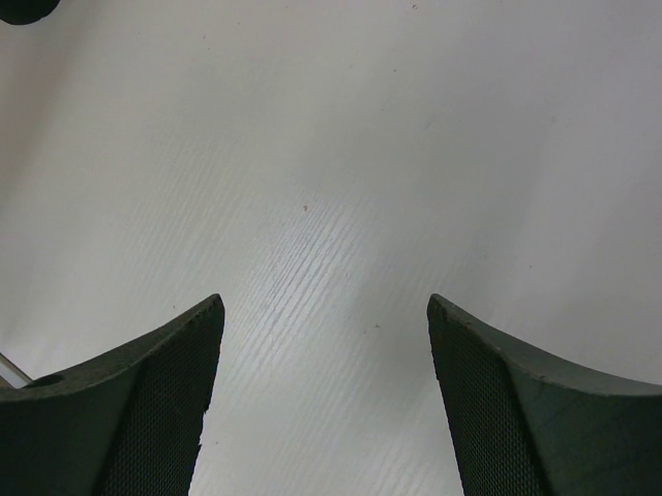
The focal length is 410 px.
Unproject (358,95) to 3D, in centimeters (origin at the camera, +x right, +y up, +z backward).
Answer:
(1.8, 9.3, -24.5)

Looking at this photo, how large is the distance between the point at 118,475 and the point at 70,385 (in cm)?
2.0

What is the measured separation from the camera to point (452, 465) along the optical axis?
21.8 cm

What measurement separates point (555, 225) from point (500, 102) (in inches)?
2.95

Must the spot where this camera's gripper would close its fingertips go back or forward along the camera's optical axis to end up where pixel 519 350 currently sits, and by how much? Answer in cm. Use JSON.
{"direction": "back", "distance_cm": 5.7}

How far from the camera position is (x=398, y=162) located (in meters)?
0.24

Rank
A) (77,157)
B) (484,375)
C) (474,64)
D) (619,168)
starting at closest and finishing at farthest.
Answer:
(484,375) < (619,168) < (474,64) < (77,157)

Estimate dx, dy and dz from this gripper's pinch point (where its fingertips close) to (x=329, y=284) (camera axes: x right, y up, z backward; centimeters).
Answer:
(0.2, 0.0, -9.3)

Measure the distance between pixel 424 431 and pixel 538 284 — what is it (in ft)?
0.33

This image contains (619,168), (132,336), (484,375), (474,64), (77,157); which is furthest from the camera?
(77,157)

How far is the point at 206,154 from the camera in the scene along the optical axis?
268mm

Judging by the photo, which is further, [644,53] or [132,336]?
[132,336]

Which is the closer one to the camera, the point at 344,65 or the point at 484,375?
the point at 484,375

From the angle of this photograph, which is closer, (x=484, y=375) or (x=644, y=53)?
(x=484, y=375)

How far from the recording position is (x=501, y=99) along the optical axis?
0.23m

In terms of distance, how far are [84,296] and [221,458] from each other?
148 millimetres

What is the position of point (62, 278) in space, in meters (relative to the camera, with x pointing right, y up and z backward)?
(-0.193, -0.021, -0.290)

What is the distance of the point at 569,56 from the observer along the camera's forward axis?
0.716ft

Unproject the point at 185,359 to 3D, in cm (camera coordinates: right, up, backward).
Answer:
(-3.9, -3.0, -11.0)

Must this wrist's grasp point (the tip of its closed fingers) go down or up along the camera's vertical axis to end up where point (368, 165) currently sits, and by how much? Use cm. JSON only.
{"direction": "up", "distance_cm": 7.0}

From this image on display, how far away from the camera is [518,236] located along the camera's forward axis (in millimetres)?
218

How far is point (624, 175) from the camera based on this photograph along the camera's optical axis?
20.8 centimetres

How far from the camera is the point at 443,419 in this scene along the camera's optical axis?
22.1cm

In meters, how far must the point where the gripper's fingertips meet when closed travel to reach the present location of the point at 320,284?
0.09

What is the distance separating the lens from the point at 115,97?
0.29 meters

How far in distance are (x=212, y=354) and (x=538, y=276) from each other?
0.17 meters

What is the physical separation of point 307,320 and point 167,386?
0.488 feet
